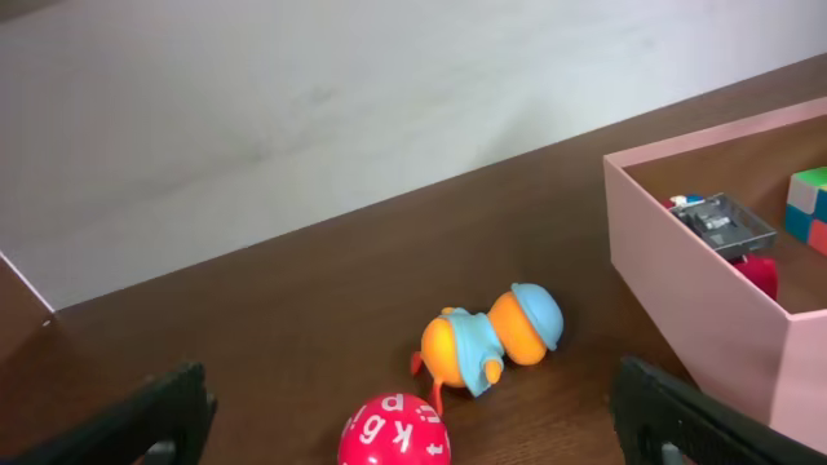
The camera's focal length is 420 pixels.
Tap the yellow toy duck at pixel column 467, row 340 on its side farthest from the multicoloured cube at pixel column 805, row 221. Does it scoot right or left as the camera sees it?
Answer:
Right
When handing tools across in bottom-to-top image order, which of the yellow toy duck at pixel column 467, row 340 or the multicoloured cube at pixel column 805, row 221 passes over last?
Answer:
The multicoloured cube
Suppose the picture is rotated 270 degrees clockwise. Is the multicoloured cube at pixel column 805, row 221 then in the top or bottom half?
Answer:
Top
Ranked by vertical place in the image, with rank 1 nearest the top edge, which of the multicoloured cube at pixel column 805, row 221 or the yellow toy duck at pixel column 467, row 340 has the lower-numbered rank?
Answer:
The multicoloured cube
